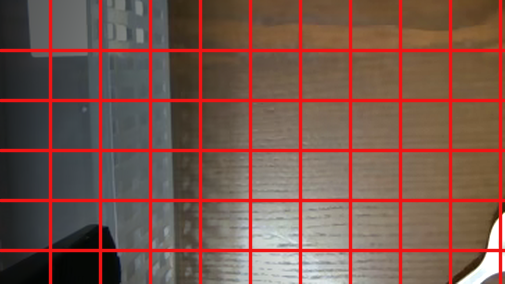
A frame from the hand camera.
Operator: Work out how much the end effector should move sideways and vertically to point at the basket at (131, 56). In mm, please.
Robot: Left: 86 mm / up: 0 mm
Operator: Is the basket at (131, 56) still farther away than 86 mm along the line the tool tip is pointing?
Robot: Yep
